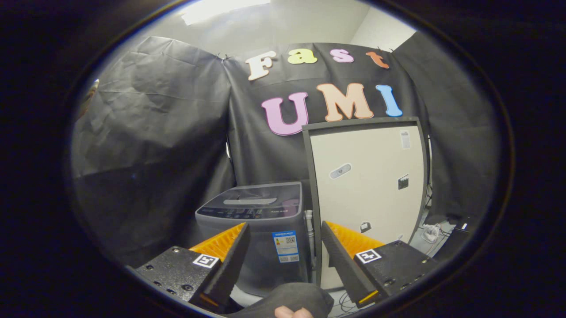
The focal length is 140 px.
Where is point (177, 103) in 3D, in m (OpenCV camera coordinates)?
(-0.545, -0.353, 0.507)

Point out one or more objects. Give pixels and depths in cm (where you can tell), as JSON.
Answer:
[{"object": "grey top-loading washing machine", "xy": [261, 221], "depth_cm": 35.7}, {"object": "plug", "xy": [431, 231]}]

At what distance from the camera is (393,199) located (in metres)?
0.312

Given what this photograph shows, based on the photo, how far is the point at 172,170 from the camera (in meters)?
0.496

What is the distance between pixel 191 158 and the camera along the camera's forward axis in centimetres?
60.5

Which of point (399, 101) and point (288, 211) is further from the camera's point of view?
point (399, 101)

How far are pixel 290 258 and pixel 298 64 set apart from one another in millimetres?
1260

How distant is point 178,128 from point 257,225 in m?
0.596

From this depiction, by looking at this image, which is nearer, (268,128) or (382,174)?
(382,174)

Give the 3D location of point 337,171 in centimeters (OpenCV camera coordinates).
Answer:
(12.2, 1.7, 32.9)

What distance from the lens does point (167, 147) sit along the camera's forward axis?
464mm

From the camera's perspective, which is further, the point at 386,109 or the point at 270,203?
the point at 386,109

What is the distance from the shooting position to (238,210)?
429 millimetres

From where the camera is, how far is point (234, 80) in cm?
87.2

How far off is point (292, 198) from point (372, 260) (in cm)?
44.2

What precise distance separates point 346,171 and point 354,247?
0.265 m

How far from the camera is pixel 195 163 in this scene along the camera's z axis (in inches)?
24.67

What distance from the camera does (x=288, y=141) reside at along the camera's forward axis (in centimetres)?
87.8
